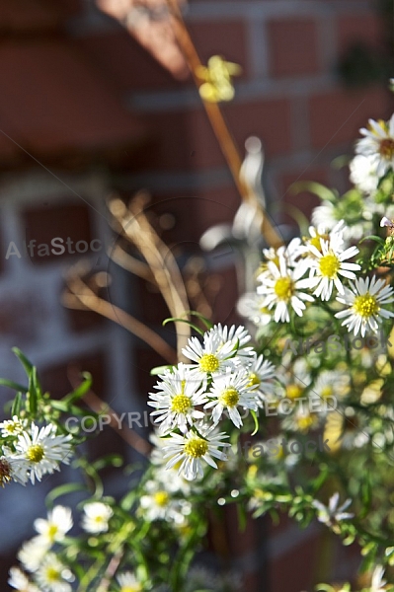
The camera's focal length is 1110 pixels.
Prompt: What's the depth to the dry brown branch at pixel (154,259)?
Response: 0.446 metres.

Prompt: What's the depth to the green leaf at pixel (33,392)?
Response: 0.297 metres.

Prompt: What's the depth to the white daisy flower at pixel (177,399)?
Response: 0.269 metres.

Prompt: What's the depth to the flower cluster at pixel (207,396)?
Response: 0.267 metres.

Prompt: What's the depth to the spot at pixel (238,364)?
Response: 0.268 metres.

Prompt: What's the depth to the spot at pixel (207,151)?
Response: 0.508 metres.

